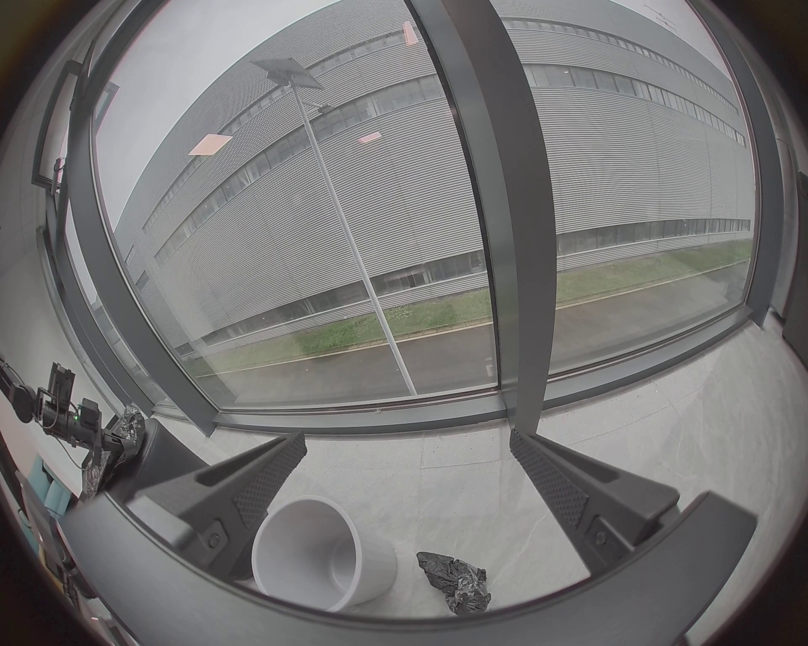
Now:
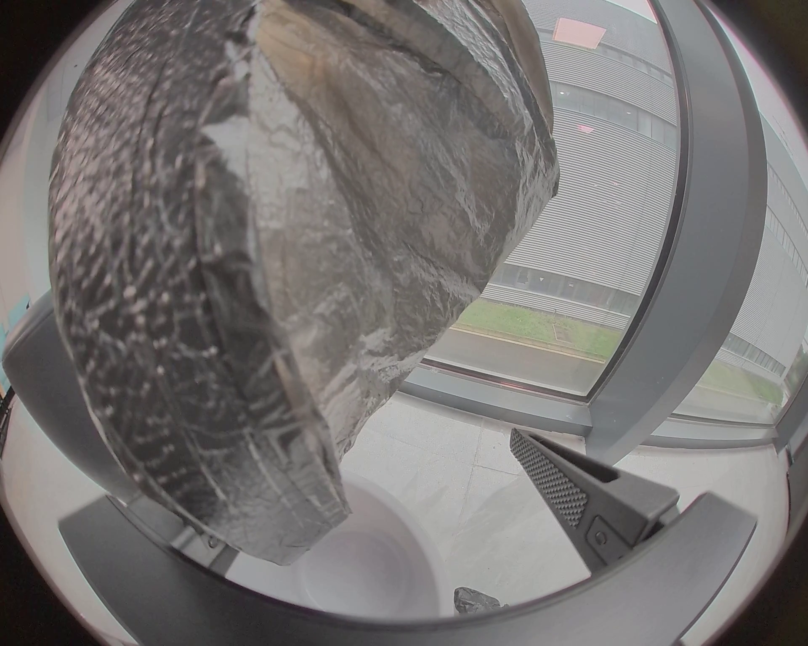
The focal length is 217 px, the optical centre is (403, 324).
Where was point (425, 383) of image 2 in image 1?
[374, 423]
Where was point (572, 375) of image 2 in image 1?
[477, 376]
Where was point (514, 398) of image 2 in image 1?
[439, 410]
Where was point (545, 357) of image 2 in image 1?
[447, 373]
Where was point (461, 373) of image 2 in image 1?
[398, 405]
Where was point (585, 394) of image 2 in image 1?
[496, 383]
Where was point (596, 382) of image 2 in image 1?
[497, 370]
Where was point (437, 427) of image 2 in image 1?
[392, 450]
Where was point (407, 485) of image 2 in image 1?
[381, 496]
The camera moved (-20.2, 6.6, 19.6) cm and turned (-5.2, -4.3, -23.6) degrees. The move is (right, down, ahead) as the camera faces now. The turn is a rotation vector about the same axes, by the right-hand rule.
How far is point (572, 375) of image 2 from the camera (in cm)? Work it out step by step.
In image 1: (477, 376)
Lens distortion: too large to triangulate
Depth ≈ 42.5 cm
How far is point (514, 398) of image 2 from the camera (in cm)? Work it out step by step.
In image 1: (439, 410)
Lens distortion: too large to triangulate
Depth ≈ 45.0 cm
